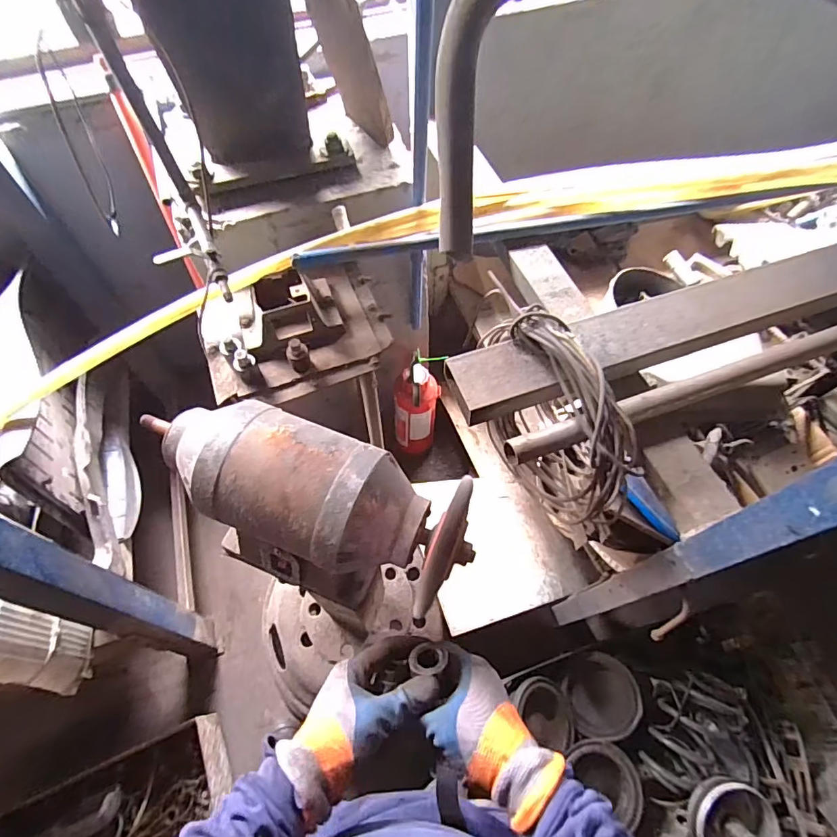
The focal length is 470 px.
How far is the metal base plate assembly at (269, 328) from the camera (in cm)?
88.0
